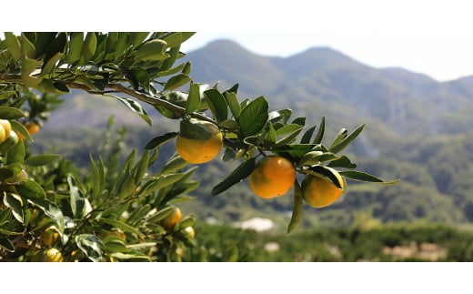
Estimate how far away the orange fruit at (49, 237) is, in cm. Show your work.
Endpoints: (42, 242), (57, 230)
True size ≈ 3.6 cm
Size in the image = √((57 − 42)² + (242 − 230)²) = 19 px
Focal length ≈ 460 px
Distance from the camera = focal length × true size / size in the image = 460 × 3.6 / 19 = 87.2 cm
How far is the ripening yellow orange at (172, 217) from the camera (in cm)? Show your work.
Endpoints: (181, 210), (163, 228)
True size ≈ 5.7 cm
Size in the image = √((181 − 163)² + (228 − 210)²) = 25 px
Distance from the camera = focal length × true size / size in the image = 460 × 5.7 / 25 = 104.9 cm
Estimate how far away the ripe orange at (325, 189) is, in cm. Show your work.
Endpoints: (302, 187), (345, 187)
True size ≈ 5.0 cm
Size in the image = 345 − 302 = 43 px
Distance from the camera = focal length × true size / size in the image = 460 × 5.0 / 43 = 53.5 cm
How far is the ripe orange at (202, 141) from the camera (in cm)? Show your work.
Endpoints: (176, 142), (222, 142)
True size ≈ 5.5 cm
Size in the image = 222 − 176 = 46 px
Distance from the camera = focal length × true size / size in the image = 460 × 5.5 / 46 = 55.0 cm
